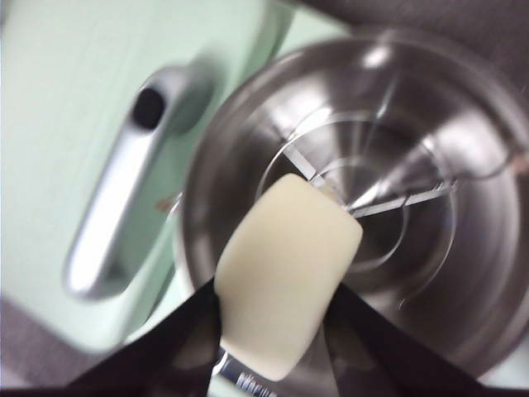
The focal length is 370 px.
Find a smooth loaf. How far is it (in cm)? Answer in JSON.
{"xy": [285, 260], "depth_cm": 10.5}
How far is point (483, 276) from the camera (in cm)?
17.5
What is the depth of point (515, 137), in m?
0.159
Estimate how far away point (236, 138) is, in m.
0.175
